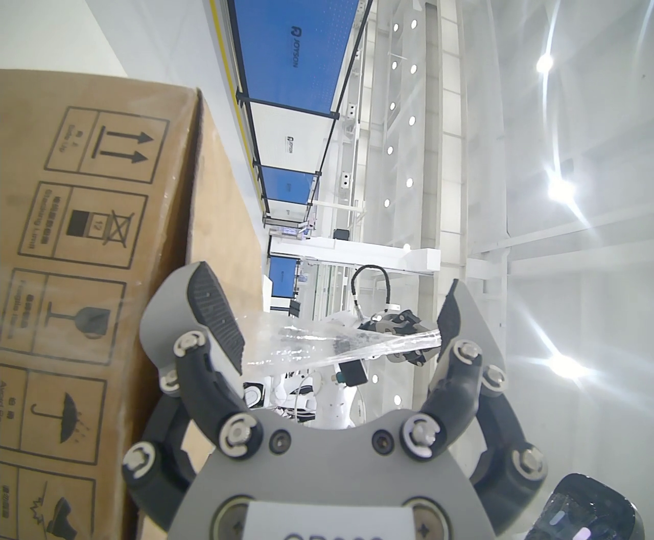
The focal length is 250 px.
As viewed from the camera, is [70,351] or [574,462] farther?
[574,462]

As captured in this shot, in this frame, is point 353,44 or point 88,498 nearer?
point 88,498

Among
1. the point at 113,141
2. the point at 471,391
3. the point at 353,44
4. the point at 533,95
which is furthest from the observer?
the point at 533,95

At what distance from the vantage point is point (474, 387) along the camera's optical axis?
71 mm

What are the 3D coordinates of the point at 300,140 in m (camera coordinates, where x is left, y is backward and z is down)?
(0.461, -3.313, -1.774)

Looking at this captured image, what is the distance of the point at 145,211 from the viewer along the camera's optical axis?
0.334 ft

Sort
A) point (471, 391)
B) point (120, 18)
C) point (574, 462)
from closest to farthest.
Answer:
point (471, 391) < point (120, 18) < point (574, 462)

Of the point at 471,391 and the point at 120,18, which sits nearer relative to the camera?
the point at 471,391

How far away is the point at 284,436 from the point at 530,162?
573.2 centimetres

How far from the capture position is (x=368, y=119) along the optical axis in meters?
7.49

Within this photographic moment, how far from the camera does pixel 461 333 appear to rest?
0.09 meters

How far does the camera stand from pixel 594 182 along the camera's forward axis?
126.14 inches

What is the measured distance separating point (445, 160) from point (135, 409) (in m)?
6.49

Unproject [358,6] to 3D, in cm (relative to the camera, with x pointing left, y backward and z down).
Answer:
(-17.3, -167.3, -194.6)

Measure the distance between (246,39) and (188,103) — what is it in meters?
2.73

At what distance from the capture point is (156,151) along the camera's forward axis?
10.8 centimetres

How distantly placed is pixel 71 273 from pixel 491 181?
612.8 cm

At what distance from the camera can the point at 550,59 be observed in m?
3.67

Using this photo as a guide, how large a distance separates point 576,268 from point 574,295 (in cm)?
39.8

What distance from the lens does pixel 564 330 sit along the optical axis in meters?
3.52

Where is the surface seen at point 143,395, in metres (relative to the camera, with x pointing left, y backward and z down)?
(0.080, -0.097, 0.052)

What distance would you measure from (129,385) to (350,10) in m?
2.58

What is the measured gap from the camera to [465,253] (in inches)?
212.04
